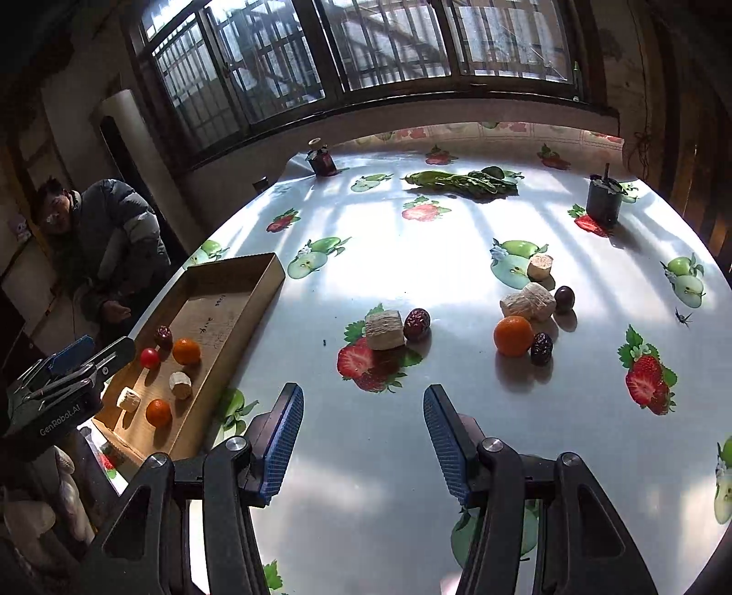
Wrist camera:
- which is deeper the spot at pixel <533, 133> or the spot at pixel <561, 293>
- The spot at pixel <533, 133>.
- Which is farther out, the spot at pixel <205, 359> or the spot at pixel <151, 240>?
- The spot at pixel <151, 240>.
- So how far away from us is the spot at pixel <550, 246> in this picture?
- 27.7 cm.
